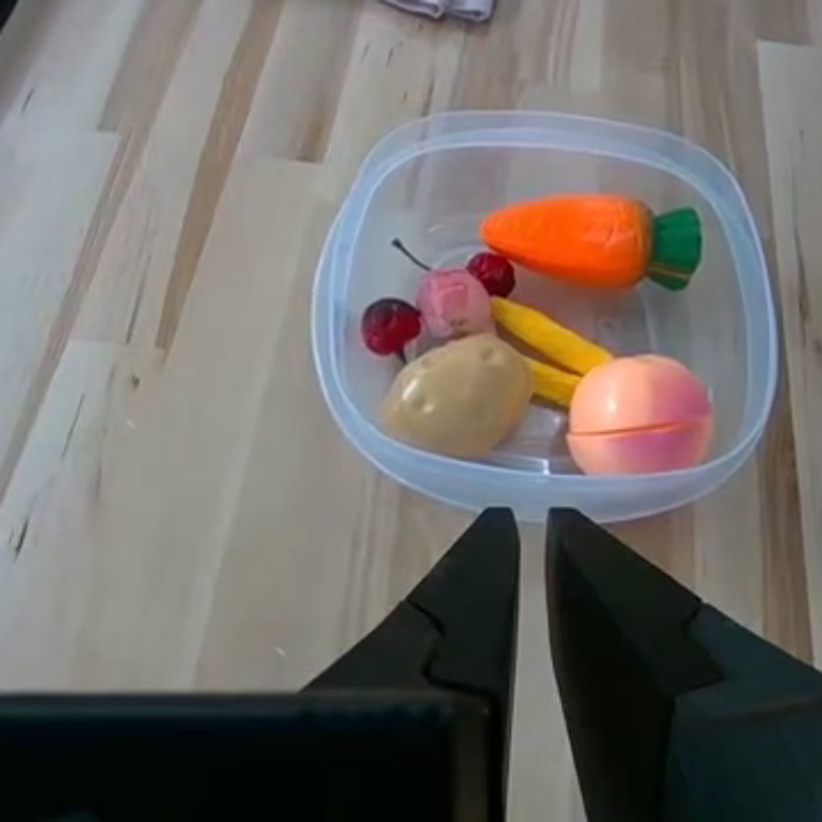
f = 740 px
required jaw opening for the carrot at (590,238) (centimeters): 4
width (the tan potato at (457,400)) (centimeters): 5
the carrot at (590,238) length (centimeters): 9
